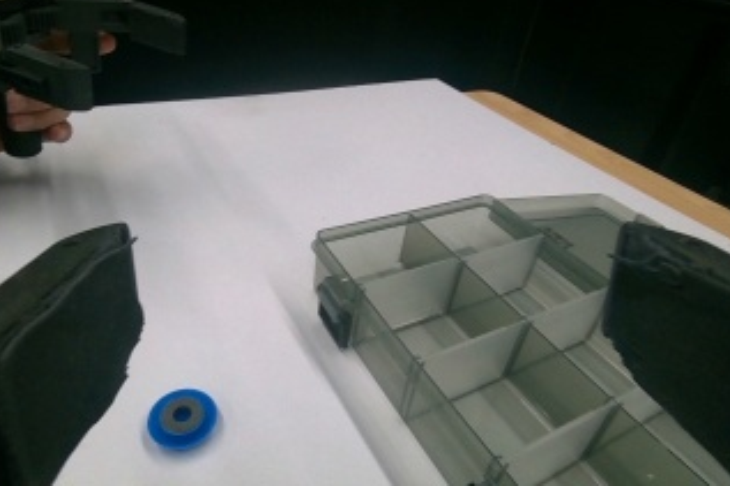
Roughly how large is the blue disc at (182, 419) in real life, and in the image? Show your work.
Real size ≈ 2.5 cm
Edges: (170, 395), (195, 445)
Apparent size = sqrt((195 - 170)^2 + (445 - 395)^2) = 56 px
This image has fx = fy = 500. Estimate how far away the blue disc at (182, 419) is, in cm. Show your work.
Distance = focal length * real size / apparent size = 500 * 2.5 / 56 = 22.3 cm
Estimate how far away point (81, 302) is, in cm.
7.0
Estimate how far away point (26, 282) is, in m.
0.068
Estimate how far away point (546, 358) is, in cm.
22.6
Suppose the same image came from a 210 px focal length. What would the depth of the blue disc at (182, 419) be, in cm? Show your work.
Distance = focal length * real size / apparent size = 210 * 2.5 / 56 = 9.4 cm
